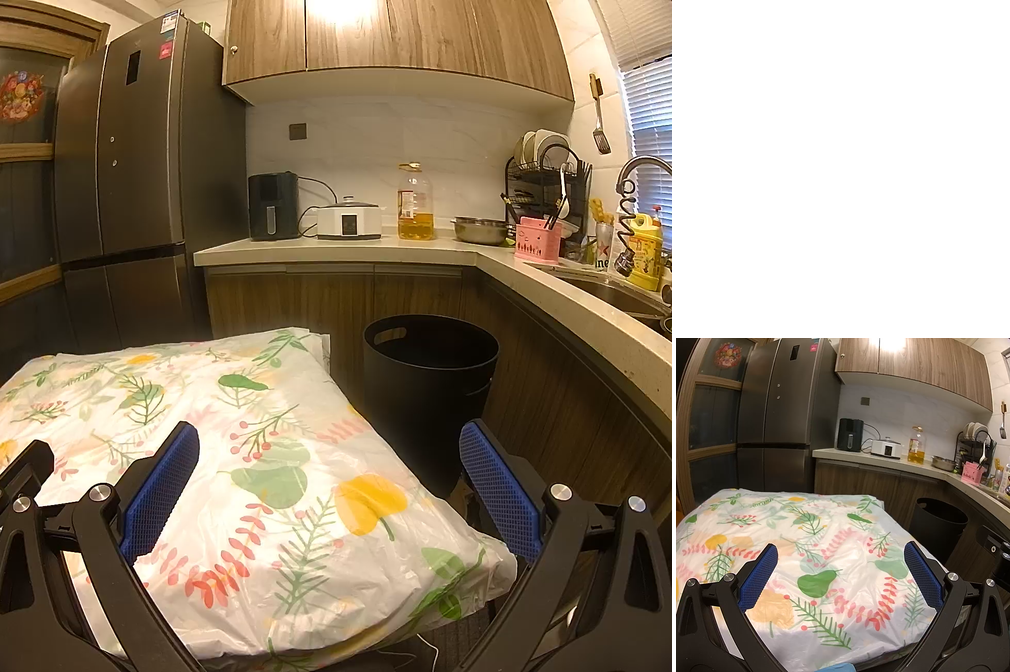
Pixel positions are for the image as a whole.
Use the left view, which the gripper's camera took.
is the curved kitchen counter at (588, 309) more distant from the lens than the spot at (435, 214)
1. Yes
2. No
2
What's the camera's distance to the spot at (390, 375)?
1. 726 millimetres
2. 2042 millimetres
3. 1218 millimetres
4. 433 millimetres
4
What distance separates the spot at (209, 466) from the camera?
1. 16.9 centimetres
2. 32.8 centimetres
2
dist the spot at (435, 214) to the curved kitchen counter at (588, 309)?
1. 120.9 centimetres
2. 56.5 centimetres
1
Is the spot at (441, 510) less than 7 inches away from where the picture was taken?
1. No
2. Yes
1
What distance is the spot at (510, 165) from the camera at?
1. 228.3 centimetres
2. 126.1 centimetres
2
